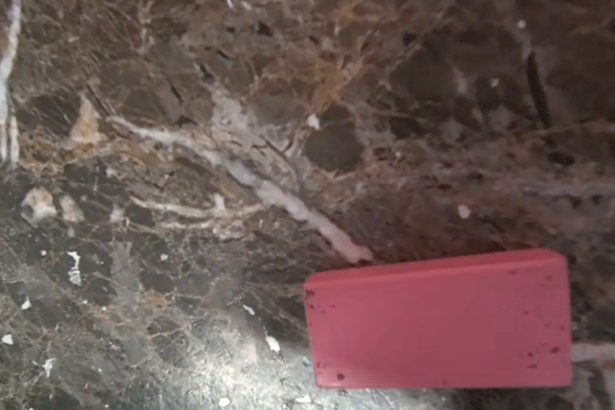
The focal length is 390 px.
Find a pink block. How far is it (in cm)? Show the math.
Pixel: (451, 321)
Opposite edges: (435, 260), (441, 387)
Apparent size = sqrt((441 - 435)^2 + (387 - 260)^2) = 127 px
Physical size ≈ 3.0 cm
Depth = focal length * physical size / apparent size = 390 * 3.0 / 127 = 9.2 cm
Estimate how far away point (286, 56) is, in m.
0.108
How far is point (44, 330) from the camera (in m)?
0.157
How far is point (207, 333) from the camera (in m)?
0.134
